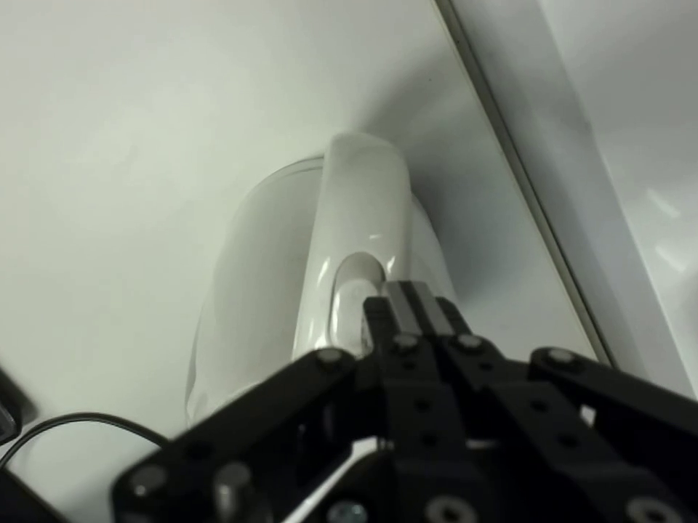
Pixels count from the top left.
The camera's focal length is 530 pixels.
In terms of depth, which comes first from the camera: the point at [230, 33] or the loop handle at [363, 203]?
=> loop handle at [363, 203]
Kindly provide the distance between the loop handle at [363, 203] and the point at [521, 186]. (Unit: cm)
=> 22
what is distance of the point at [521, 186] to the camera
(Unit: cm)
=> 39
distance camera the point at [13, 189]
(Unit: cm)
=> 39
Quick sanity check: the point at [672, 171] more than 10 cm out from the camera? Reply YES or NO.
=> YES.
